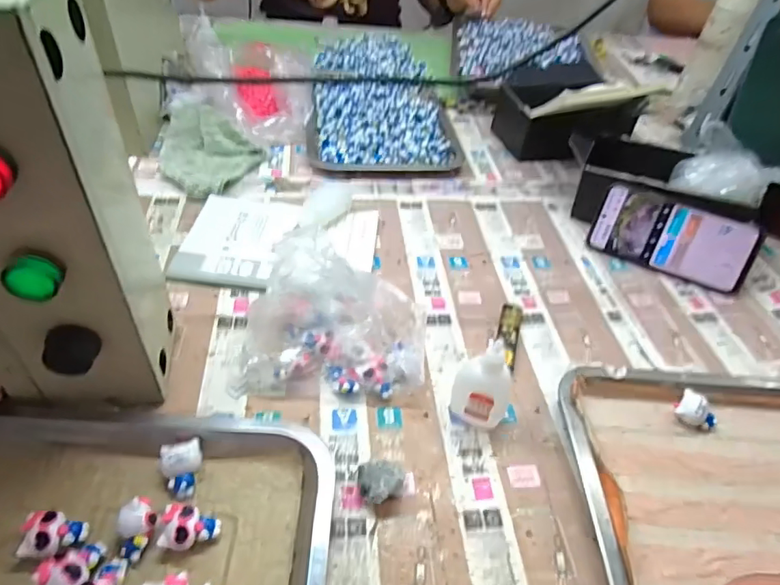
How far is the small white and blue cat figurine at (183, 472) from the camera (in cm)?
34.5
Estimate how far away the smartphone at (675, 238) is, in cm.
57.5
